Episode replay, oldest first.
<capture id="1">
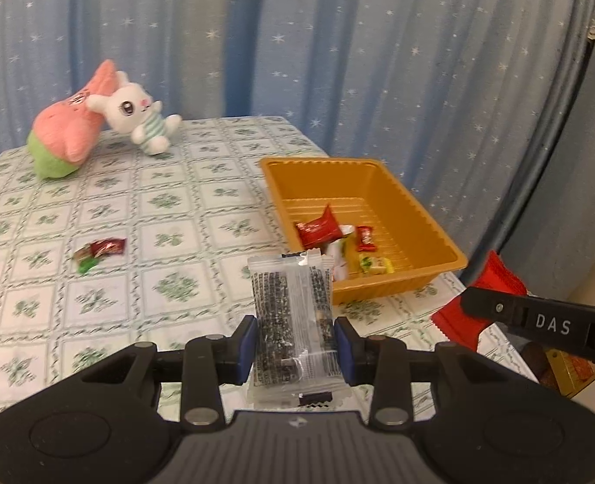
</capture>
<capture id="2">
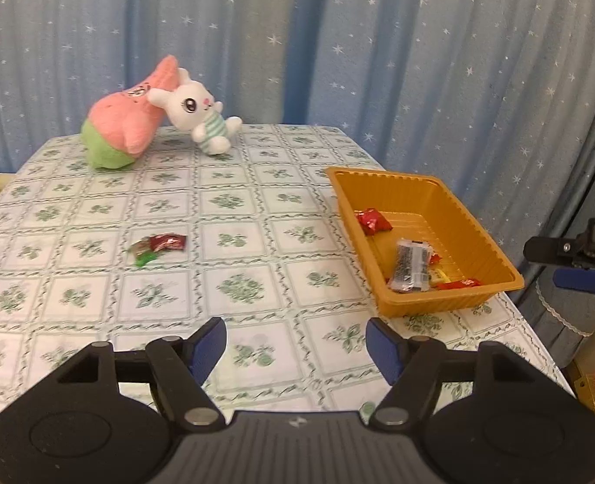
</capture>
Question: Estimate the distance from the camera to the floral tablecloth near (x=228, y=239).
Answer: 42.6cm

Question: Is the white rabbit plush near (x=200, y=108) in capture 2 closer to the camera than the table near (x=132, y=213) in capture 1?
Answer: No

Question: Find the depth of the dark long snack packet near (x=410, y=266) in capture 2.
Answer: 36.2cm

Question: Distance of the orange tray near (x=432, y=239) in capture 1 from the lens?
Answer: 41.0cm

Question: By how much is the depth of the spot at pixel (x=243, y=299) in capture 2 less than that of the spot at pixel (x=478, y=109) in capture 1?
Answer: 61.1cm

